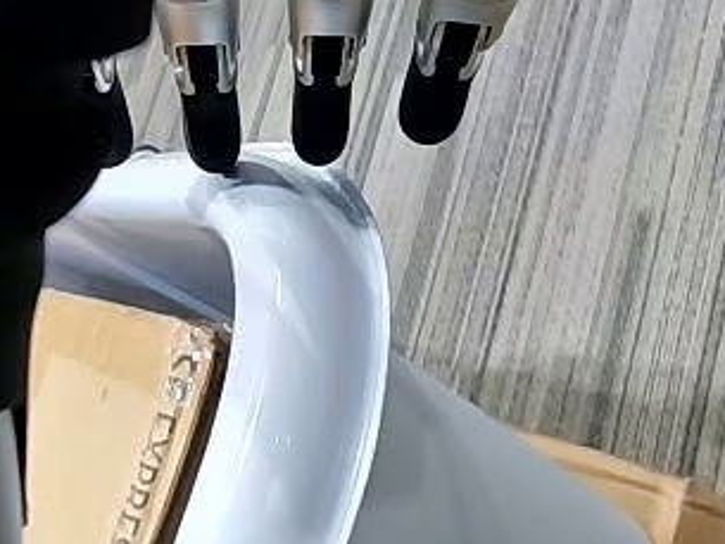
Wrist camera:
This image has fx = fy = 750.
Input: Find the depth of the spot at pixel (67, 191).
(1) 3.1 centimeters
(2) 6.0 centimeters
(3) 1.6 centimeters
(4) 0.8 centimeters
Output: 2
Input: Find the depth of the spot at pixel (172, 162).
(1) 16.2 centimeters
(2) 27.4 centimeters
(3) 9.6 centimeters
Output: 1
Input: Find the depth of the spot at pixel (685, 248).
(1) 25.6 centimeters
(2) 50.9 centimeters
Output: 2
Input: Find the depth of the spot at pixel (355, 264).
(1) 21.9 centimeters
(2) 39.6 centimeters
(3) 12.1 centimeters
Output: 3
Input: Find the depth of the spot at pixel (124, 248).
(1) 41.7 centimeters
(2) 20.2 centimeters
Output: 2
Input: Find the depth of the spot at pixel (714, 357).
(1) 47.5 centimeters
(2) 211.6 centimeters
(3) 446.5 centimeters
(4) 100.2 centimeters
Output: 1
